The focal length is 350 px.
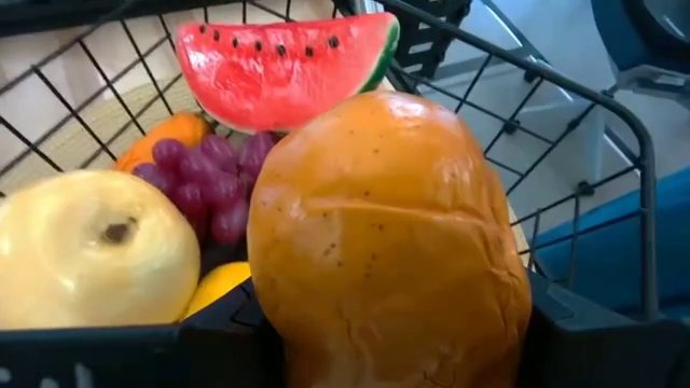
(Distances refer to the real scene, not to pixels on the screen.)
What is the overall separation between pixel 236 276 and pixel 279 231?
0.316 ft

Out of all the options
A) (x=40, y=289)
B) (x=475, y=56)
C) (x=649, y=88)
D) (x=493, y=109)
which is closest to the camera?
(x=40, y=289)

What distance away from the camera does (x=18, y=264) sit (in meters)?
0.119

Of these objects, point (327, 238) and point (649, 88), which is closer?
point (327, 238)

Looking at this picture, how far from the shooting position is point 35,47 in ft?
0.918

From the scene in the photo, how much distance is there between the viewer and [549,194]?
4.488ft

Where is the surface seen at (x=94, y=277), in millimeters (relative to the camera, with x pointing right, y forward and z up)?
(-91, 123, -29)

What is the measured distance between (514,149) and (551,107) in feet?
1.159

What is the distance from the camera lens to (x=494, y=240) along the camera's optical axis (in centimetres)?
6.2

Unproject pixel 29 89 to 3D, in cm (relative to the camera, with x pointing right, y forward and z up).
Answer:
(-24.0, 26.0, 8.1)

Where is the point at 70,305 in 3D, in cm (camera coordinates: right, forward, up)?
(-9.6, 11.9, -3.7)

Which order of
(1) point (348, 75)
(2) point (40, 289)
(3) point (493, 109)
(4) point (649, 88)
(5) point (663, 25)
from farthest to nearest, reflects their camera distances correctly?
(3) point (493, 109), (4) point (649, 88), (5) point (663, 25), (1) point (348, 75), (2) point (40, 289)

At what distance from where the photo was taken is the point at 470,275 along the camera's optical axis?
59 mm

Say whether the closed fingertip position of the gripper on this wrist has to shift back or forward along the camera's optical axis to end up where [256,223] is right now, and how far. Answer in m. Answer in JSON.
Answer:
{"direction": "back", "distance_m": 0.039}

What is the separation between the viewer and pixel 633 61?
79.3 cm

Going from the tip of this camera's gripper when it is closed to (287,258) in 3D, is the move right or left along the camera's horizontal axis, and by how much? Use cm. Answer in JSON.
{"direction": "left", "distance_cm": 2.1}

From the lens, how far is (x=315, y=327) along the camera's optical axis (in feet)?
0.203

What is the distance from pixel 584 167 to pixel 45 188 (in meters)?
1.750

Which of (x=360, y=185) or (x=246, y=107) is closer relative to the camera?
(x=360, y=185)

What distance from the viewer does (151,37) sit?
30.7cm

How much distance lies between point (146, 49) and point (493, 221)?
337 millimetres

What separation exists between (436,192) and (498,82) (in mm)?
1805

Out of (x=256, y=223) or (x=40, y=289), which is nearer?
(x=256, y=223)

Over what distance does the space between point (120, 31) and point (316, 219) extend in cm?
34.3

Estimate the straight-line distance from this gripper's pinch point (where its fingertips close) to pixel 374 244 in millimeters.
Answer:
52

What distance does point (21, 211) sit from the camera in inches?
4.95

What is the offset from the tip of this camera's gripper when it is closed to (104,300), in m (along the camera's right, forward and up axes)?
(-0.098, 0.014, -0.018)
